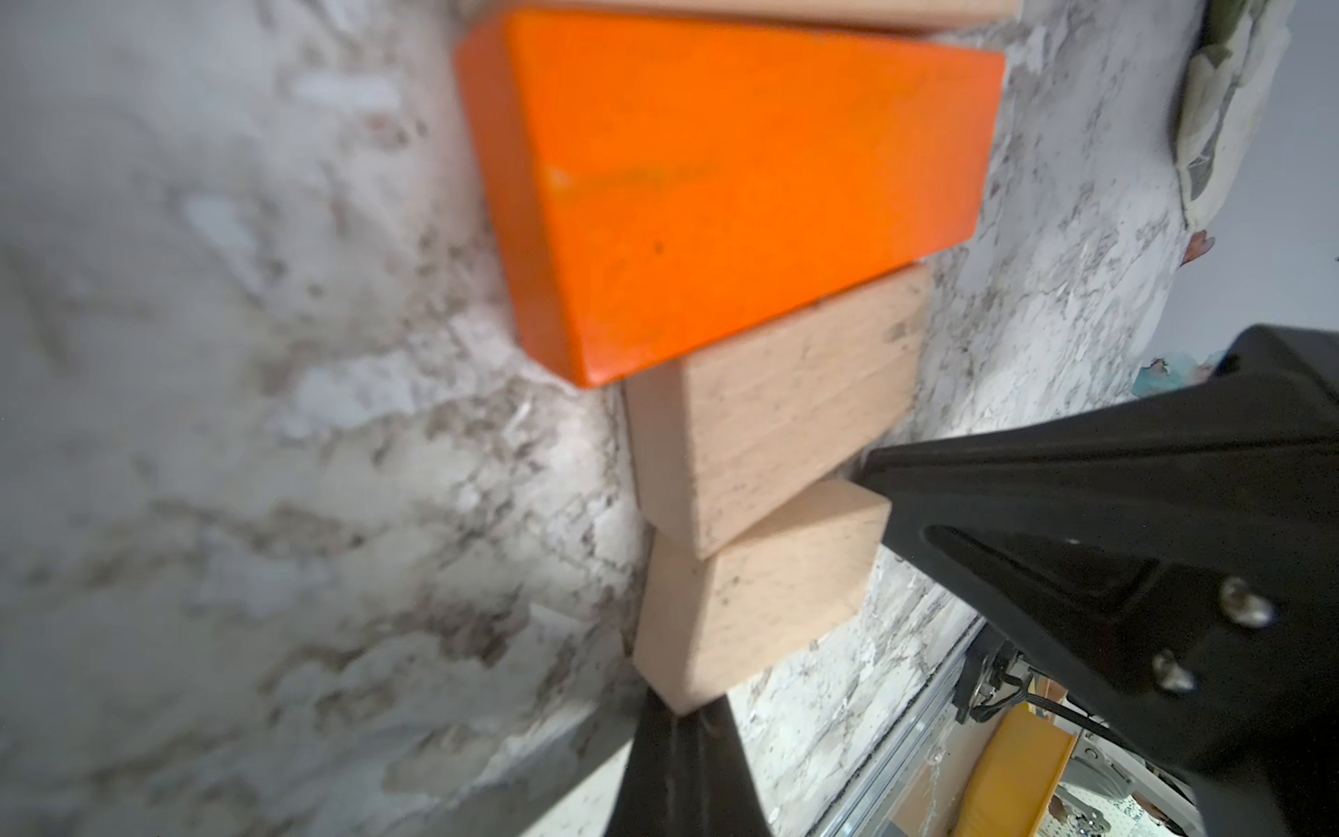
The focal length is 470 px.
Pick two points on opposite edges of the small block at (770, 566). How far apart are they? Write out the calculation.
True size ≈ 5.5 cm
Endpoints: (635, 644), (887, 500)
Size in the image = √((887 - 635)² + (644 - 500)²) = 290 px
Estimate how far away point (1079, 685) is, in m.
0.097
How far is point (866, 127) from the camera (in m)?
0.062
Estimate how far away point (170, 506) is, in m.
0.040
